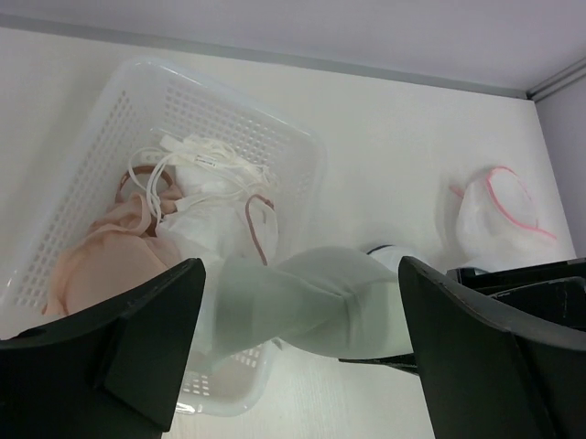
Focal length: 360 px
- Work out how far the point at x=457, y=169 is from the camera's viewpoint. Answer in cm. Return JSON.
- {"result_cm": 69.3}
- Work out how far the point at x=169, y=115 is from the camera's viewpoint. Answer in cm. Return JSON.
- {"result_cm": 46.9}
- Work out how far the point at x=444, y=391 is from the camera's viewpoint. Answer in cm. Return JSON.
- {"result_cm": 10.2}
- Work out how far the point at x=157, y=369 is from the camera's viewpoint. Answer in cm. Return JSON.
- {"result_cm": 10.2}
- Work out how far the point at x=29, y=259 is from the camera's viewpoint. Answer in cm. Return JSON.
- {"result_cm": 32.6}
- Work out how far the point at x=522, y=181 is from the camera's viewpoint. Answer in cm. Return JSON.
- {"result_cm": 75.6}
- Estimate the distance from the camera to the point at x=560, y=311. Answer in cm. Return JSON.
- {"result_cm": 15.8}
